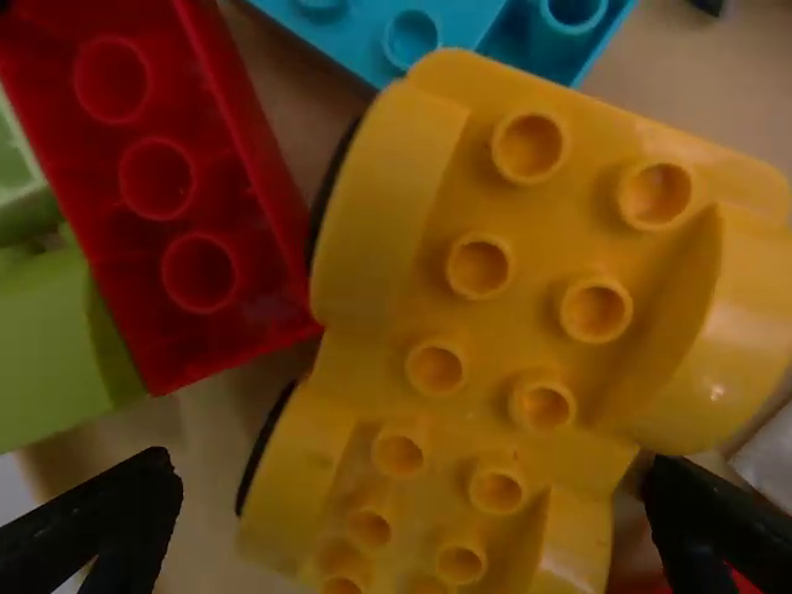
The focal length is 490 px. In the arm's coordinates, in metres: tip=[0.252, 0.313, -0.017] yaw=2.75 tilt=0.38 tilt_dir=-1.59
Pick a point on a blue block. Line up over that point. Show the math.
Blue block: pixel (408, 30)
Going straight down, the gripper lands at: (409, 477)
Error right in the image ≈ 0.003 m
Error up in the image ≈ 0.077 m
Image right, in the arm's axes = (cos(yaw), sin(yaw)) = (cos(2.75), sin(2.75)) = (-0.924, 0.382)
Image up, in the arm's axes = (-sin(yaw), cos(yaw)) = (-0.382, -0.924)
Move = error right · image right + error up · image up = 0.003 · (-0.924, 0.382) + 0.077 · (-0.382, -0.924) = (-0.032, -0.070) m
Goal = tip + move = (0.252, 0.313) + (-0.032, -0.070) = (0.220, 0.243) m
Distance to move = √((-0.032)² + (-0.070)²) = 0.077 m
Lined up already (within 0.02 m)? 0.077 ≥ 0.02, so no
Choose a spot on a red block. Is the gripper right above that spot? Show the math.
Red block: pixel (187, 186)
Going straight down, the gripper lands at: (409, 477)
Error right in the image ≈ -0.035 m
Error up in the image ≈ 0.055 m
Image right, in the arm's axes = (cos(yaw), sin(yaw)) = (cos(2.75), sin(2.75)) = (-0.924, 0.382)
Image up, in the arm's axes = (-sin(yaw), cos(yaw)) = (-0.382, -0.924)
Move = error right · image right + error up · image up = -0.035 · (-0.924, 0.382) + 0.055 · (-0.382, -0.924) = (0.011, -0.064) m
Goal = tip + move = (0.252, 0.313) + (0.011, -0.064) = (0.263, 0.249) m
Distance to move = √(0.011² + (-0.064)²) = 0.065 m
Lined up (within 0.02 m)? 0.065 ≥ 0.02, so no
